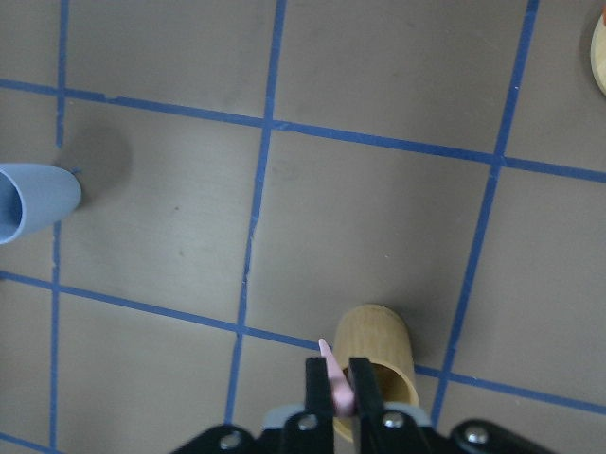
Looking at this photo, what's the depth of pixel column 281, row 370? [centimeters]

about 52.2cm

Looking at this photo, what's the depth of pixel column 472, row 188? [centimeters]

about 44.6cm

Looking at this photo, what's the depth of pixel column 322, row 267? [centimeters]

about 48.9cm

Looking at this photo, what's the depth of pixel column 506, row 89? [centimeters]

about 42.3cm

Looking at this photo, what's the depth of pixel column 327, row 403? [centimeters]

about 12.5cm

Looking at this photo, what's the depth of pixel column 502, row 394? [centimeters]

about 48.1cm

